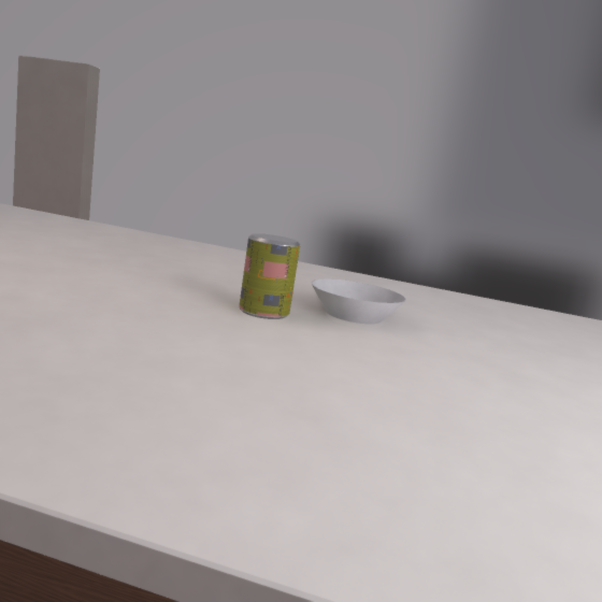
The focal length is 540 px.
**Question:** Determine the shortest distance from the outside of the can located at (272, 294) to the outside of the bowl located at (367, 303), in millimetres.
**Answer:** 43 mm

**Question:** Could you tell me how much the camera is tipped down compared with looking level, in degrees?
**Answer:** 13°

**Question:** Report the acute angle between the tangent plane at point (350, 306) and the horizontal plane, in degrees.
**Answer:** 54°

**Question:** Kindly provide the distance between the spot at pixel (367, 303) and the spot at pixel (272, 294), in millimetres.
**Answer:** 139 mm

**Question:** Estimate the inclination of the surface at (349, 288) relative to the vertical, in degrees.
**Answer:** 36°

